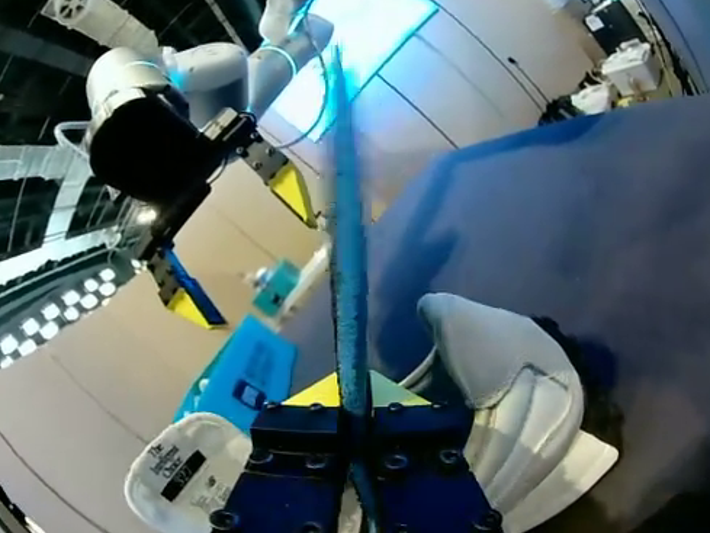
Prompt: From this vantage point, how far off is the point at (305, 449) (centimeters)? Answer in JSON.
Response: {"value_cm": 6.7}

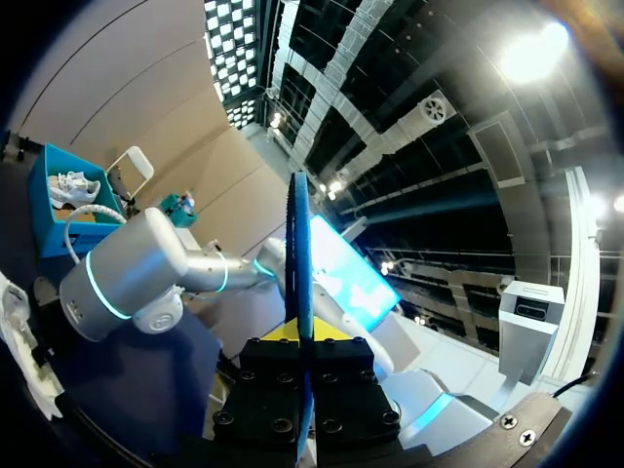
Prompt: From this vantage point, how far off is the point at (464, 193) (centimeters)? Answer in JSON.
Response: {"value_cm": 345.5}

